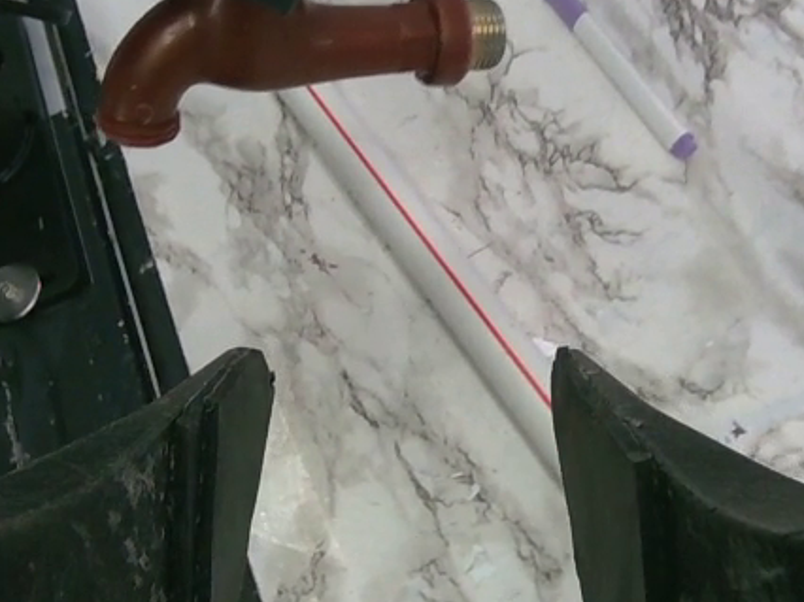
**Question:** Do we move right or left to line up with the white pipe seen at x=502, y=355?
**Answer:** right

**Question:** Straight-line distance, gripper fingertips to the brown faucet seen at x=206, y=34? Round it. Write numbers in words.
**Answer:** four inches

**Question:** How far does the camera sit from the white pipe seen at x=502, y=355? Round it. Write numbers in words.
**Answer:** twelve inches

